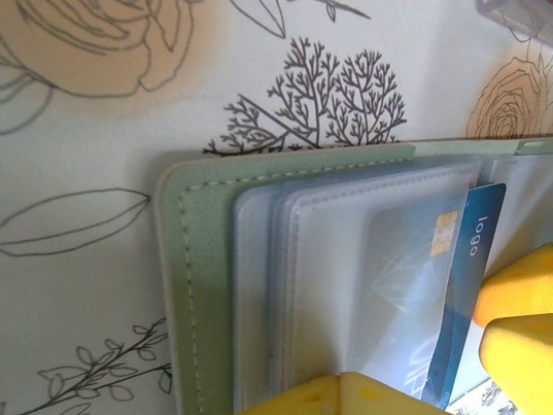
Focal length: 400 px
Question: Which side of the frame should the arm head for if it wants to touch the grey-green soft card holder at 546,170: right or left?
A) right
B) left
Answer: A

Question: Which side of the image is free of the blue credit card at 479,216, right or left?
A) right
B) left
Answer: B

